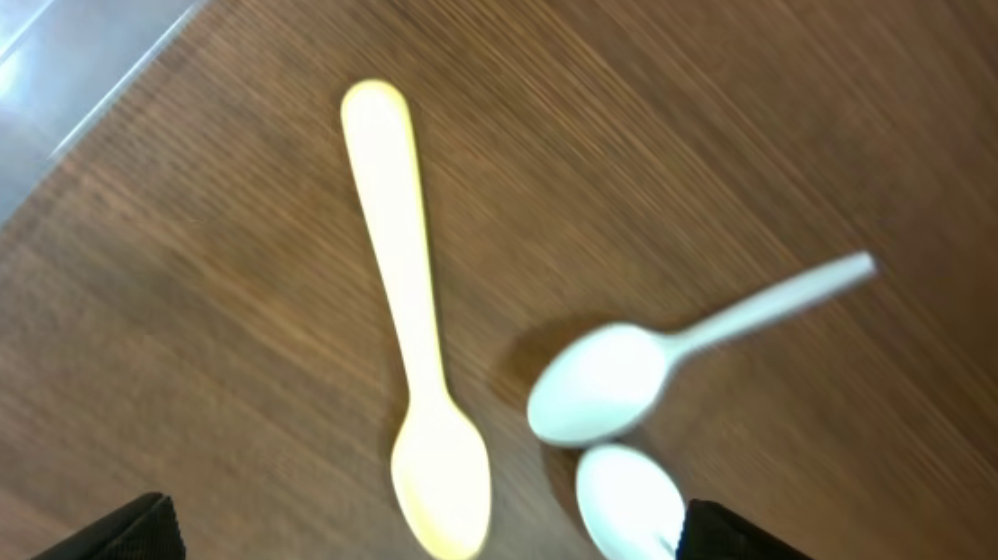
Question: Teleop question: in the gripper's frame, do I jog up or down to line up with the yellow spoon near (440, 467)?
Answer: down

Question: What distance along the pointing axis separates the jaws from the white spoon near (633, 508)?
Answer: 9.1cm

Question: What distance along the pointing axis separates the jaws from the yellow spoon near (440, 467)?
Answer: 8.5cm

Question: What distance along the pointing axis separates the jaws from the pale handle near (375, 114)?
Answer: 12.5cm

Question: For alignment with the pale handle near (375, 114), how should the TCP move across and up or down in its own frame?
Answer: left 1.8cm, up 5.1cm

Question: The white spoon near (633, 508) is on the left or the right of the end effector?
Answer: right

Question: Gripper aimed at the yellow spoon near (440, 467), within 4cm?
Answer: no

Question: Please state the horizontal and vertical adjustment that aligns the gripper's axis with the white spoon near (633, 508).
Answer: right 7.3cm, down 8.1cm

